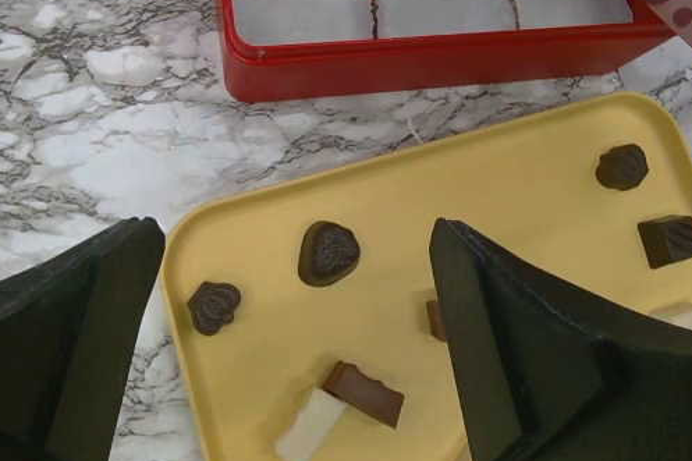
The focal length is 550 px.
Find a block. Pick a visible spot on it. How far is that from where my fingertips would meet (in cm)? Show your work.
Where the fingertips would meet: at (291, 233), depth ≈ 14.9 cm
Block: at (365, 392), depth ≈ 25.1 cm
Forward = object depth − fingertip depth = 25.1 − 14.9 = 10.2 cm
Right of the fingertips ≈ 2.9 cm
Down from the fingertips ≈ 8.6 cm
Distance = √(forward² + right² + down²) = √(10.2² + 2.9² + 8.6²) = 13.7 cm
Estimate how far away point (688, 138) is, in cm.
33.8
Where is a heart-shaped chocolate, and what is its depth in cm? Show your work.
Pixel: (329, 252)
Edge pixels: (329, 222), (329, 284)
Apparent size = 284 − 222 = 62 px
True size ≈ 3.1 cm
Depth = focal length × true size ÷ apparent size = 550 × 3.1 ÷ 62 = 27.5 cm
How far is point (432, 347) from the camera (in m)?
0.280
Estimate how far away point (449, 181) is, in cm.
30.2
